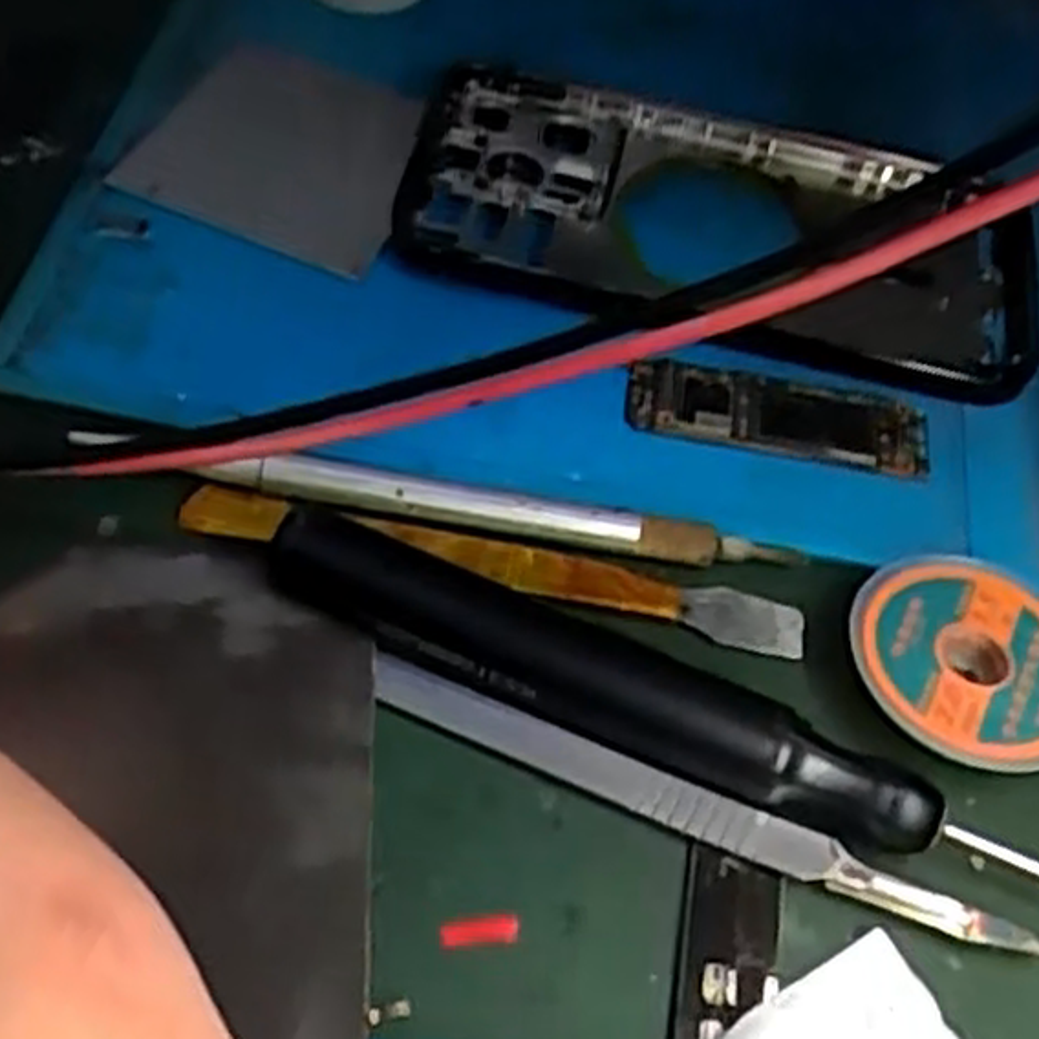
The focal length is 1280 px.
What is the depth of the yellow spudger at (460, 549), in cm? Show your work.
Opposite edges: (188, 501), (806, 636)
Physical size ≈ 12.0 cm
Size in the image = √((806 - 188)² + (636 - 501)²) = 633 px
Distance = focal length · physical size / size in the image = 1280 · 12.0 / 633 = 24.3 cm
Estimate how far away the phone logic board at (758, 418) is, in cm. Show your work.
Opposite edges: (625, 388), (927, 442)
Physical size ≈ 6.3 cm
Size in the image = √((927 - 625)² + (442 - 388)²) = 307 px
Distance = focal length · physical size / size in the image = 1280 · 6.3 / 307 = 26.3 cm
